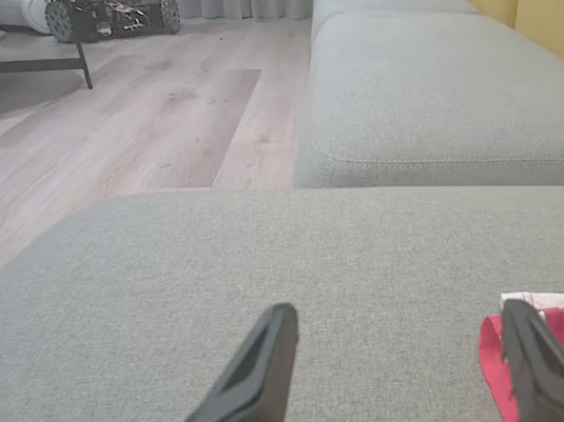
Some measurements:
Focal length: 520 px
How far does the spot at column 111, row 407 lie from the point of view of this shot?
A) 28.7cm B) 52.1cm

A)

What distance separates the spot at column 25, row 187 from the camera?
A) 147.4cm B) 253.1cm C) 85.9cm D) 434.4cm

A)

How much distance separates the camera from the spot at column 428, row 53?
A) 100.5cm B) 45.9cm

A)

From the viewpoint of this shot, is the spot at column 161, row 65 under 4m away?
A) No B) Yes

B)

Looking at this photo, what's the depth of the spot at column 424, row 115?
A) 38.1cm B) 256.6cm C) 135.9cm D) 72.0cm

D)

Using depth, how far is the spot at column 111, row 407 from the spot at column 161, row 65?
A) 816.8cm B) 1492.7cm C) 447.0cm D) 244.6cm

D)

